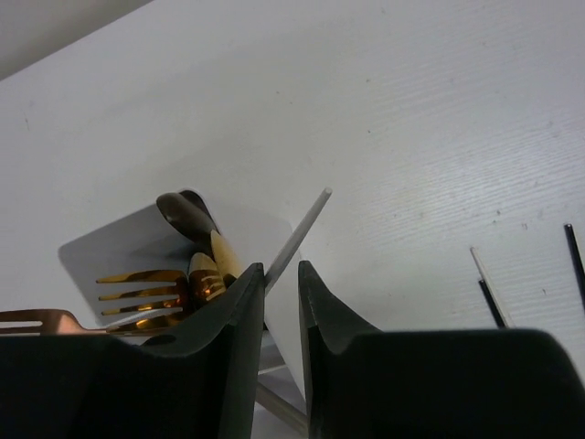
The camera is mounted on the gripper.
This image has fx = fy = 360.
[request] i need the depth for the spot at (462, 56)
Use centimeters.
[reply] 26.3 centimeters
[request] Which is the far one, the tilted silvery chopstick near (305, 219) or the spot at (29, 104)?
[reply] the spot at (29, 104)
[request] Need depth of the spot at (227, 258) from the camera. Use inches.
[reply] 6.2 inches
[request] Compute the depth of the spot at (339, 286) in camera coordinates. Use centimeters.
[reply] 27.8 centimeters
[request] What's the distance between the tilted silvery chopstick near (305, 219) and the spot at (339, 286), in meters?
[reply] 0.058 meters
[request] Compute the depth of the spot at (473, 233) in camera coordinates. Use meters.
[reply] 0.252 meters
